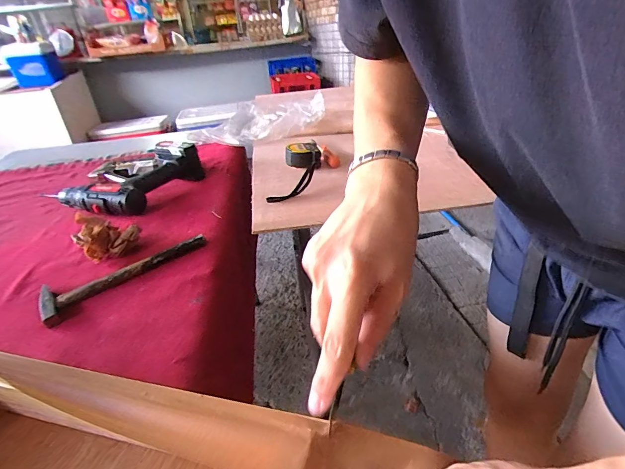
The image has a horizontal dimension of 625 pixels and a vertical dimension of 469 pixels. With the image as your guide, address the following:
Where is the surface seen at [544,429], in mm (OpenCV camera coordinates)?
(363, 305, 559)

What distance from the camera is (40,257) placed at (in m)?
0.541

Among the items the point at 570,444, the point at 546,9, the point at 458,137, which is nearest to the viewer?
the point at 546,9

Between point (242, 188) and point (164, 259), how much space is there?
1.100 feet

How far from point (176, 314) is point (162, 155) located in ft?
1.388

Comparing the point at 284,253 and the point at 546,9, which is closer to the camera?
the point at 546,9

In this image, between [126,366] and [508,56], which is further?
[126,366]

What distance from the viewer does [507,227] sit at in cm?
45.7

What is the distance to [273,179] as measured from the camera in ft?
2.166

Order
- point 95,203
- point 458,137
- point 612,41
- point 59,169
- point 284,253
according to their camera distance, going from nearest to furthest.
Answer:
point 612,41 < point 458,137 < point 95,203 < point 59,169 < point 284,253

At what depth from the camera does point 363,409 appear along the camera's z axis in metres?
1.046

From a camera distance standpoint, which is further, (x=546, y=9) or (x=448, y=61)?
(x=448, y=61)

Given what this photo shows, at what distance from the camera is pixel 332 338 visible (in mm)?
224

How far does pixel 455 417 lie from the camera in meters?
1.011

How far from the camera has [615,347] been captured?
38.2cm

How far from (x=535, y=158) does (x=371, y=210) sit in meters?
0.118

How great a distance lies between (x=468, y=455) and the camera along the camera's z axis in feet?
3.064

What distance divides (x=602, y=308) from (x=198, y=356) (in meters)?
0.422

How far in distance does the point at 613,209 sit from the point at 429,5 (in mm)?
182

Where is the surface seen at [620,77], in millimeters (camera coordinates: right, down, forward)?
(142, -72, 165)

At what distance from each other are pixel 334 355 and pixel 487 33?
22.0 centimetres

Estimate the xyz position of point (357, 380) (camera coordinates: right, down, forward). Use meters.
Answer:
(0.141, 0.452, 1.104)

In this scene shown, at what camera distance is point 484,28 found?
0.219 m
